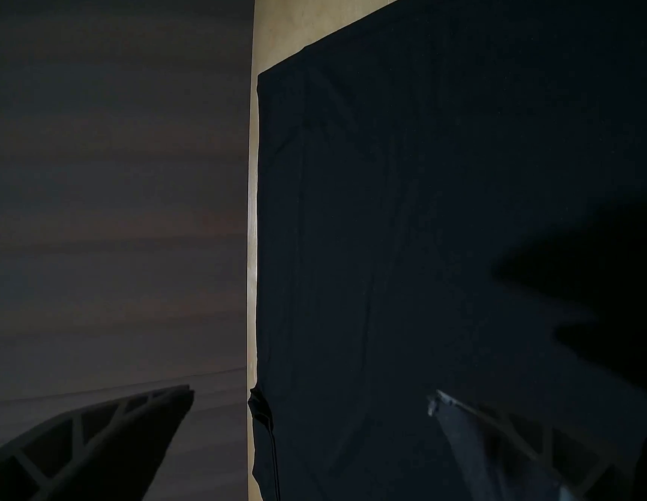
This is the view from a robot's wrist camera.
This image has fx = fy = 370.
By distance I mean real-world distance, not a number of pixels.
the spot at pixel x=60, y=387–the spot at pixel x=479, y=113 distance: 49.8 in
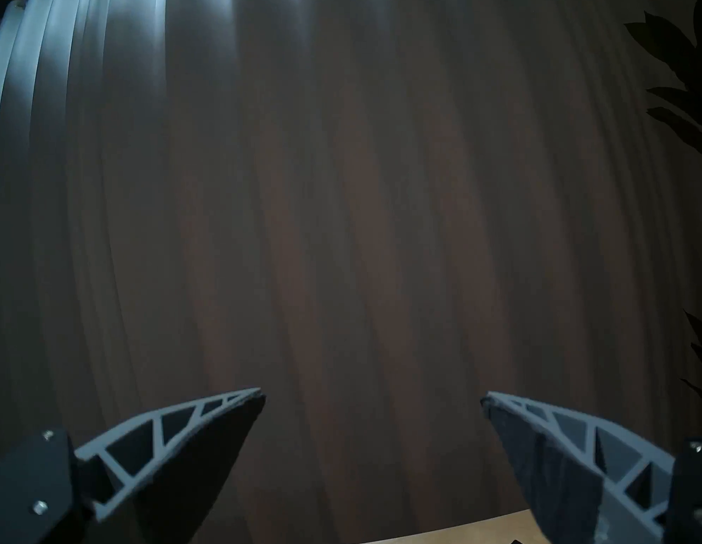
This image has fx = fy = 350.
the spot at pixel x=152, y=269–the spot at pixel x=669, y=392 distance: 58.3 in
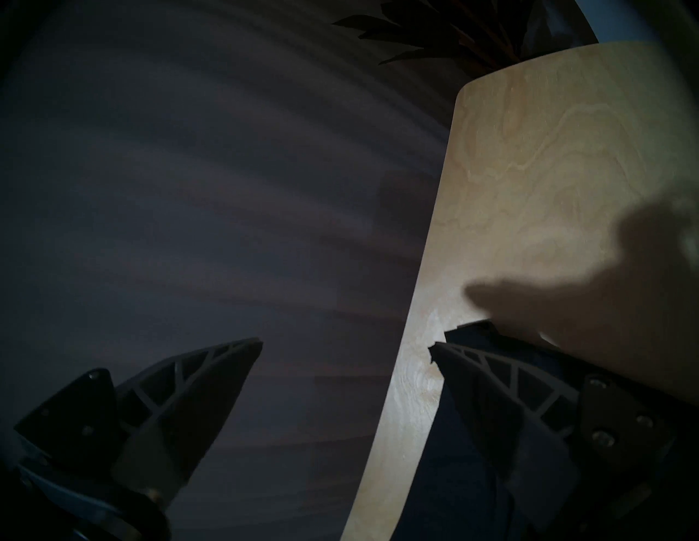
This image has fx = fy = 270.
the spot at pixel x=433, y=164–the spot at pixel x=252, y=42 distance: 27.6 in
